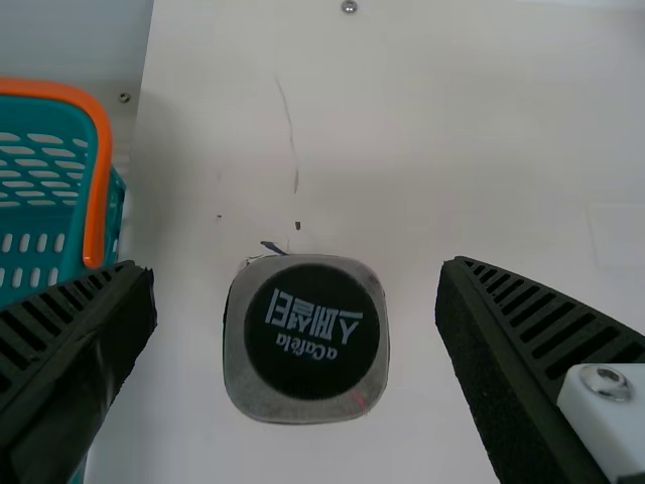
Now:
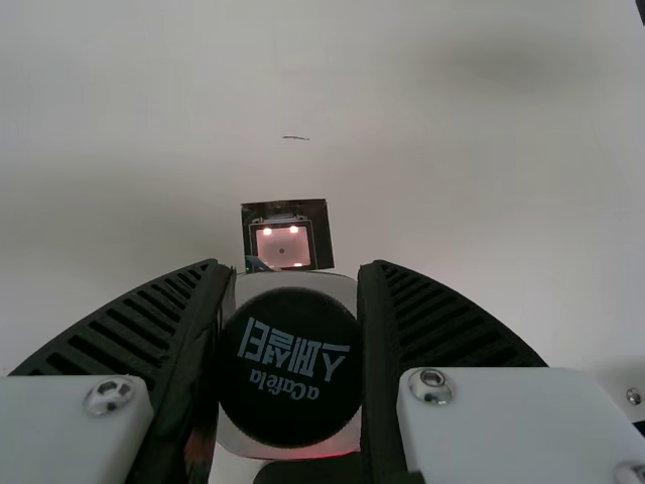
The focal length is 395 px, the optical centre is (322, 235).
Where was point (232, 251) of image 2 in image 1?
out of view
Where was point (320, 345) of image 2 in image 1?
moved
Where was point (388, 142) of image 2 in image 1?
out of view
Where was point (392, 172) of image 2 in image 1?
out of view
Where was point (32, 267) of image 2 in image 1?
out of view
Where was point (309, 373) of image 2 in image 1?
moved
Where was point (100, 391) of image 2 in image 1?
on the gripper
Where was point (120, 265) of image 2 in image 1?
out of view
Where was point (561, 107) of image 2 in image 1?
out of view
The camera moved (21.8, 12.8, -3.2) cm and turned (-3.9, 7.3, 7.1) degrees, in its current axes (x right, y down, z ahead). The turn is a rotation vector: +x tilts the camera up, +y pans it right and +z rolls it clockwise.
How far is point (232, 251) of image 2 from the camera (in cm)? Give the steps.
Match in image 1: out of view, so can't triangulate
Estimated depth: about 31.7 cm
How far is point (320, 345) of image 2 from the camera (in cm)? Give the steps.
Match in image 1: it moved, so can't triangulate
Estimated depth: about 10.0 cm
